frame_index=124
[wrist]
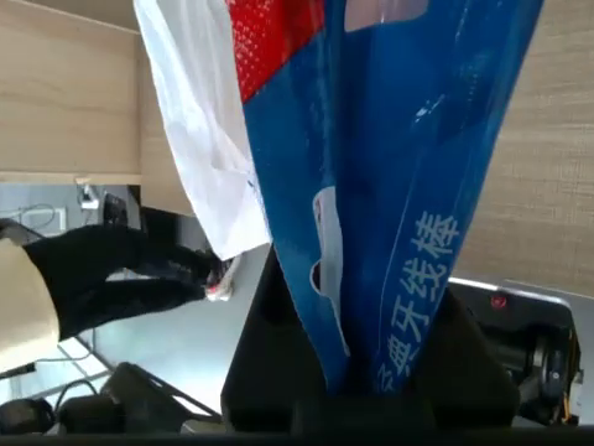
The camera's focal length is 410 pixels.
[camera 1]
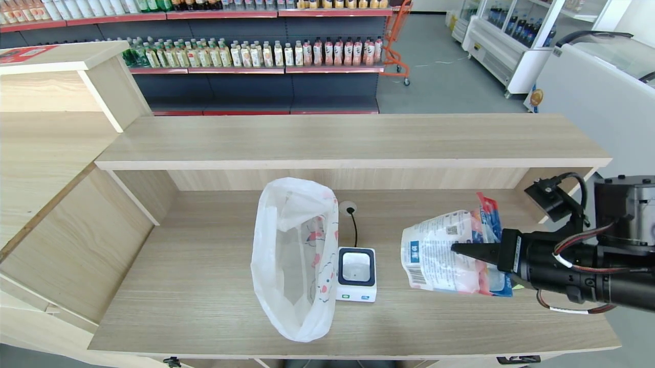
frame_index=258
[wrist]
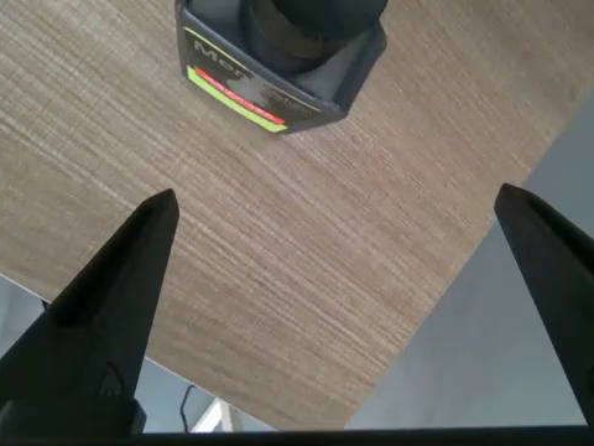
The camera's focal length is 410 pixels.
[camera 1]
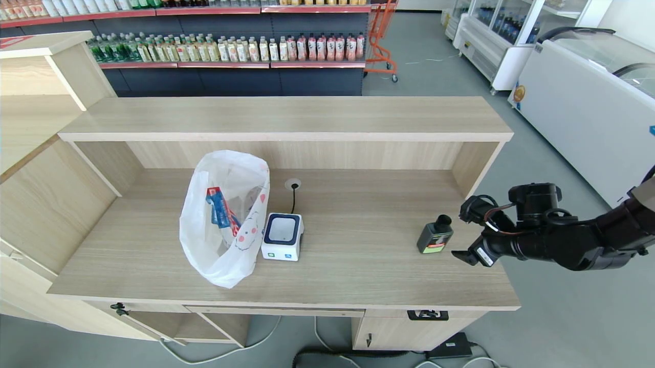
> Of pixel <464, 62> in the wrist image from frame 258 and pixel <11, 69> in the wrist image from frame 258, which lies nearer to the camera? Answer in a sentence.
It's pixel <11, 69> in the wrist image from frame 258.
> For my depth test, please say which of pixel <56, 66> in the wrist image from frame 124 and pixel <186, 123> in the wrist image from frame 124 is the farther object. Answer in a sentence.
Pixel <56, 66> in the wrist image from frame 124 is further away.
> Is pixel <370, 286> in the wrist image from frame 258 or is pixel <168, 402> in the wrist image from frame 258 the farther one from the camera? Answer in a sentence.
That would be pixel <168, 402> in the wrist image from frame 258.
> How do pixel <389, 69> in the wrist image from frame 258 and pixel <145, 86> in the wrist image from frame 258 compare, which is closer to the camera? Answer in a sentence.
Pixel <145, 86> in the wrist image from frame 258 is nearer.
